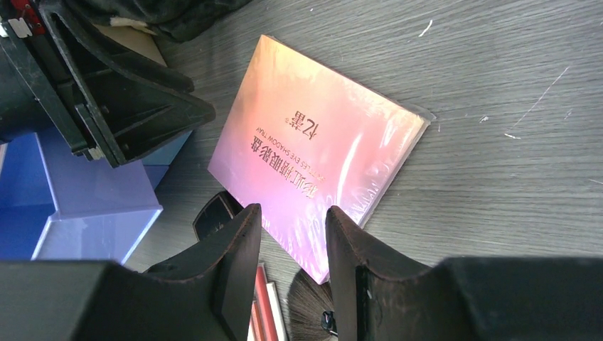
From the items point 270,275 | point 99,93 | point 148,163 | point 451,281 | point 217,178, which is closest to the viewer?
point 451,281

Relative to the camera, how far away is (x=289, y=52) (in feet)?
0.857

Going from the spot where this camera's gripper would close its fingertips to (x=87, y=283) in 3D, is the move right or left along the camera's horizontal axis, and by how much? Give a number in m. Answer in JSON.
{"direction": "left", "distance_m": 0.020}

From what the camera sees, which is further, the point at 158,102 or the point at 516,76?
the point at 158,102

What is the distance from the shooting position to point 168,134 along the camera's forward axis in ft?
0.766

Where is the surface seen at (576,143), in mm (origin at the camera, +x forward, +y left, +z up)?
(160, -146, 16)

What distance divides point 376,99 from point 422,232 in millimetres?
97

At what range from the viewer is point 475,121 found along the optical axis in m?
0.188

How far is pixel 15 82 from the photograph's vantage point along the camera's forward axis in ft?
0.584

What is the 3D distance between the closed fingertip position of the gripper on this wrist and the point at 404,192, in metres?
0.102

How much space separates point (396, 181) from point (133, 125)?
0.615 ft

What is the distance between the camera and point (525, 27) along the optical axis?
172mm

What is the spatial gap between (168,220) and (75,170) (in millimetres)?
182

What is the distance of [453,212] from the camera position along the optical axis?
0.196m

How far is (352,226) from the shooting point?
0.366 ft

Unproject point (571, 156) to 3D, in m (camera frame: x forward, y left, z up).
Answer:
(0.161, -0.145, 0.009)

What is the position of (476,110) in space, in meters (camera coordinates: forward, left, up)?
(0.187, -0.110, 0.039)

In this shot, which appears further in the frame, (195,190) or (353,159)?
(195,190)

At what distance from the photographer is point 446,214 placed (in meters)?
0.198

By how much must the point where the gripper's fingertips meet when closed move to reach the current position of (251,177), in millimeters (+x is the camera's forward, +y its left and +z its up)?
(140, 41, 15)

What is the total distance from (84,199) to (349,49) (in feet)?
0.741

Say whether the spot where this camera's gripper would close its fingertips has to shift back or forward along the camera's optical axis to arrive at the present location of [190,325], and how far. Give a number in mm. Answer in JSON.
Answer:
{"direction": "back", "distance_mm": 91}

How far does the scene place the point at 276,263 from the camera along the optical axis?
28.7cm

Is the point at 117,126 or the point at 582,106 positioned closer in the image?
the point at 582,106

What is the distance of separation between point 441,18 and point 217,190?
0.843ft

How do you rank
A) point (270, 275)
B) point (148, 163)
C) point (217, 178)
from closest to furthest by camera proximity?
1. point (270, 275)
2. point (217, 178)
3. point (148, 163)

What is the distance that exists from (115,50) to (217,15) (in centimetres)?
12.4
